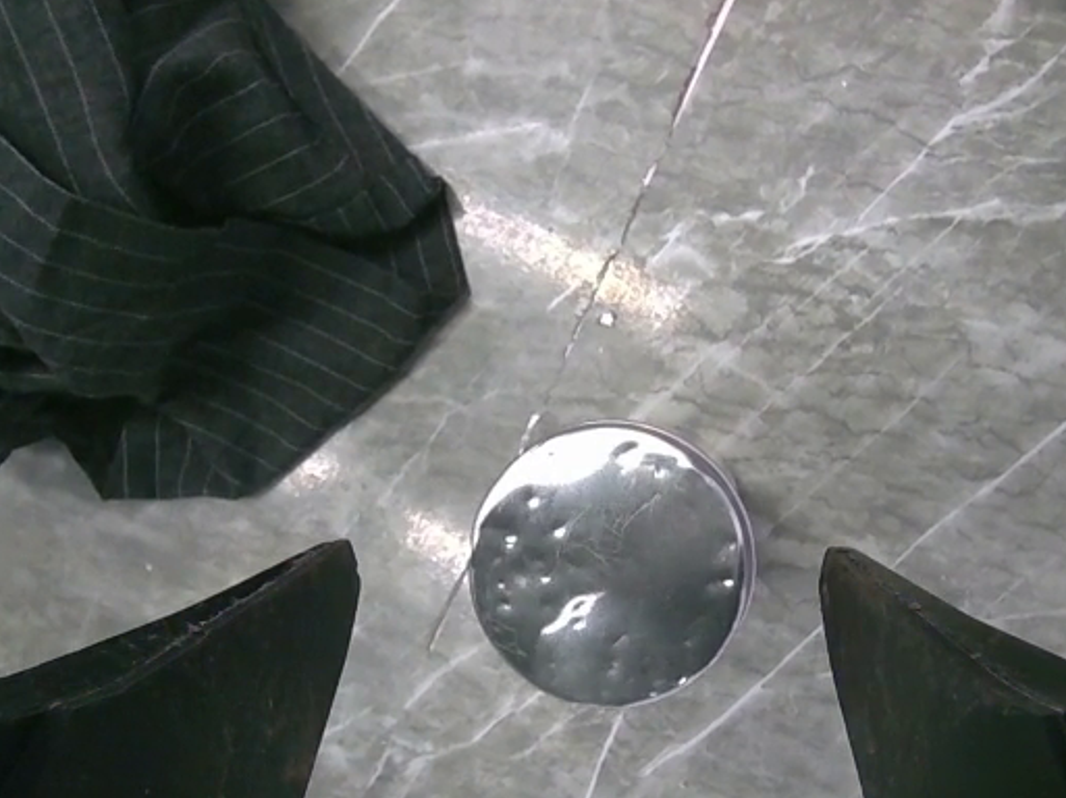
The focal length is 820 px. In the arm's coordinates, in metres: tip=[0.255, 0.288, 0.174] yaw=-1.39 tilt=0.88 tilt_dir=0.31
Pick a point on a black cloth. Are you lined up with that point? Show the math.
Black cloth: at (192, 256)
Going straight down, the gripper lands at: (593, 560)
Offset right in the picture ≈ -0.155 m
Offset up in the picture ≈ 0.088 m
Picture right, in the arm's axes = (cos(yaw), sin(yaw)) = (cos(-1.39), sin(-1.39)) = (0.180, -0.984)
Picture up, in the arm's axes = (-sin(yaw), cos(yaw)) = (0.984, 0.180)
Move = offset right × picture right + offset up × picture up = -0.155 × (0.180, -0.984) + 0.088 × (0.984, 0.180) = (0.059, 0.168) m
Target = tip + move = (0.255, 0.288) + (0.059, 0.168) = (0.314, 0.456) m
Length of the move = √(0.059² + 0.168²) = 0.178 m
Lined up (within 0.02 m)? 0.178 ≥ 0.02, so no
